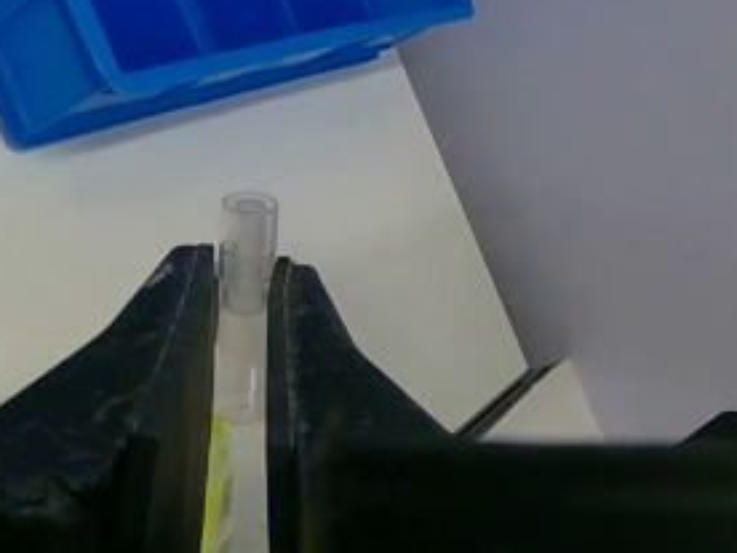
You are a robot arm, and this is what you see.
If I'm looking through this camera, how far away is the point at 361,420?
8.9 cm
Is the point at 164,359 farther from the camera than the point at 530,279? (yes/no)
no
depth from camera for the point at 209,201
57.2 cm
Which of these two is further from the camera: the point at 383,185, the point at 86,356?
the point at 383,185
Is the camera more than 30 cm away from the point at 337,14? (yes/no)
yes
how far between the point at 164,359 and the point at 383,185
61.2 cm
